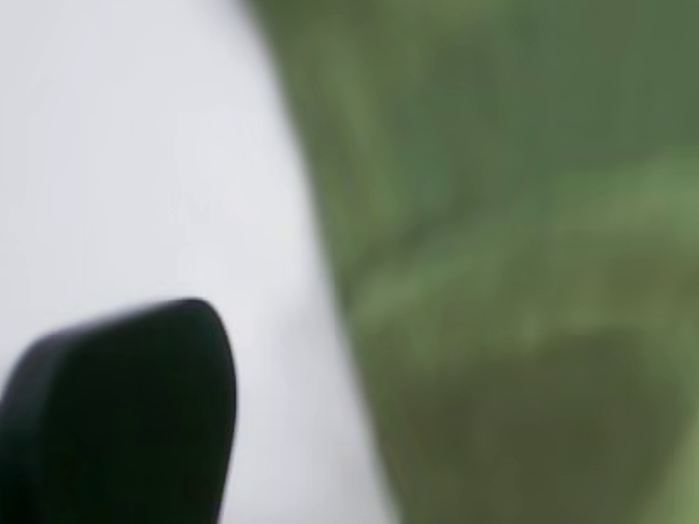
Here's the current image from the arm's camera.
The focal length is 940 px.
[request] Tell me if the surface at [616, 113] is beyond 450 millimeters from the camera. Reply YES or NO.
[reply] NO
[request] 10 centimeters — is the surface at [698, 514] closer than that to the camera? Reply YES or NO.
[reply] NO
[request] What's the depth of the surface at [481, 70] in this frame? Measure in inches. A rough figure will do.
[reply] 8 inches
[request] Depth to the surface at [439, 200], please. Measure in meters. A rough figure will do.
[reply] 0.20 meters
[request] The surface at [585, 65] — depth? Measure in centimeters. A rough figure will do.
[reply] 19 centimeters
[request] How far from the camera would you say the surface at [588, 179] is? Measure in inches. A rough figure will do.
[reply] 7 inches
